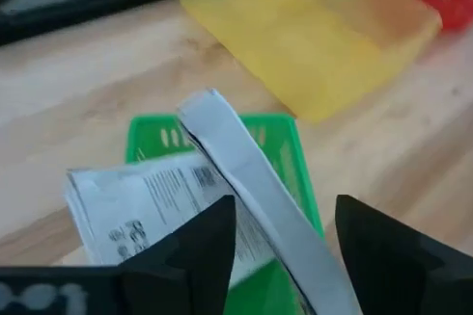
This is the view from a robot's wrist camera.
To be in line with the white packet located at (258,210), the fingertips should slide 0.4 in to the left.
